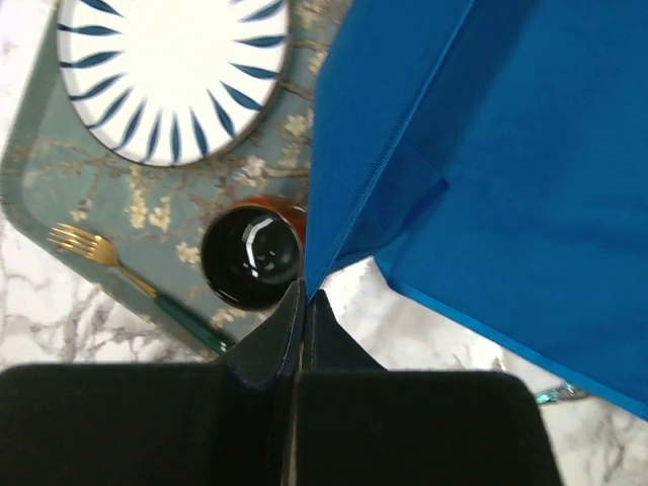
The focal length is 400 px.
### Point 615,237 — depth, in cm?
26.4 cm

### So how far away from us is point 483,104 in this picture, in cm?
26.9 cm

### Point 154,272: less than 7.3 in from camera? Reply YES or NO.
NO

